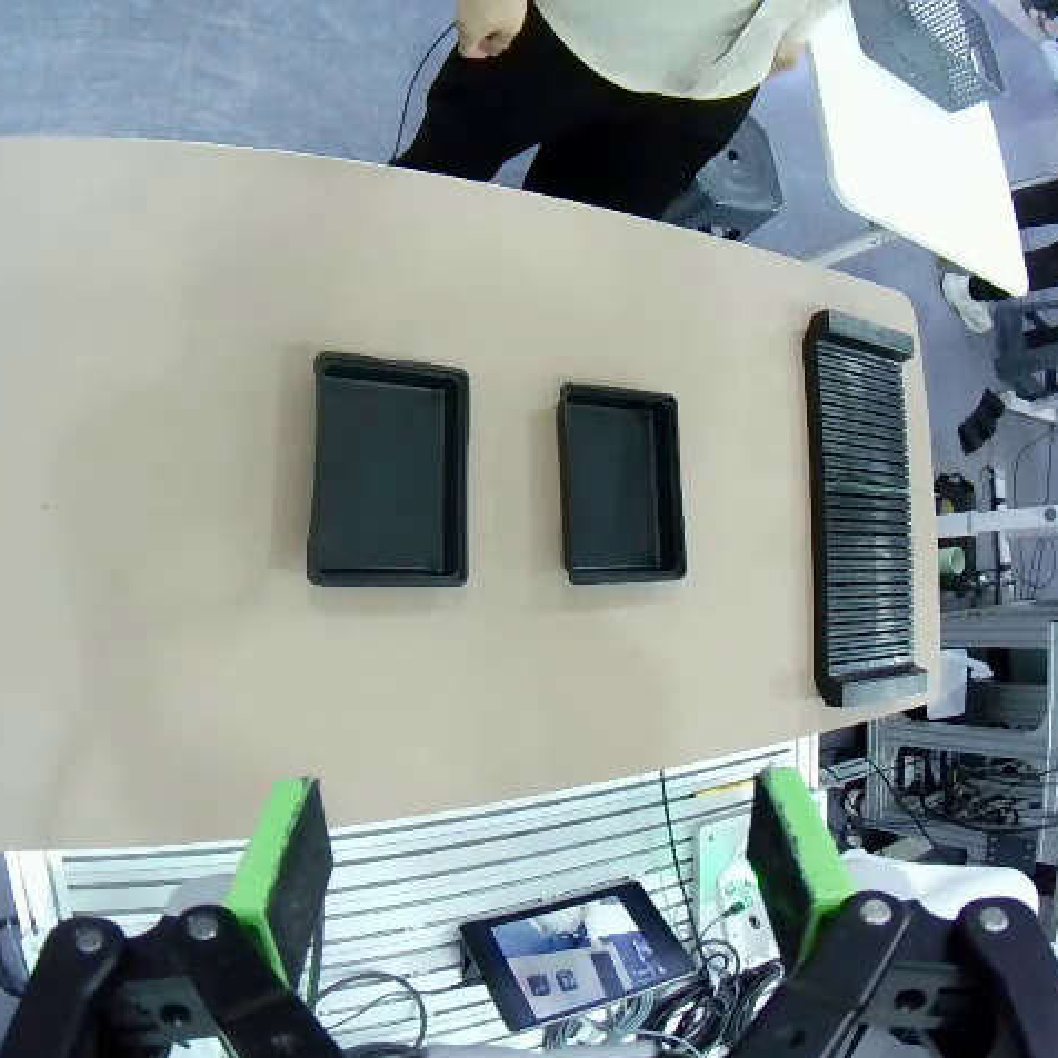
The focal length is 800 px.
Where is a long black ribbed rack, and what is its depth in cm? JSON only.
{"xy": [861, 516], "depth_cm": 94.7}
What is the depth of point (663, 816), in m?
0.97
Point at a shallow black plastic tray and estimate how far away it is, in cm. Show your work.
Position in the image: (392, 421)
Edges: (313, 469), (464, 472)
Apparent size = sqrt((464 - 313)**2 + (472 - 469)**2) = 151 px
Actual size ~ 13.1 cm
Distance = focal length * actual size / apparent size = 800 * 13.1 / 151 = 69.4 cm
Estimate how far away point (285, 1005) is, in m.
0.08
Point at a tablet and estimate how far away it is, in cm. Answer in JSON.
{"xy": [565, 956], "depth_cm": 82.0}
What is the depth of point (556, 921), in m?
0.86
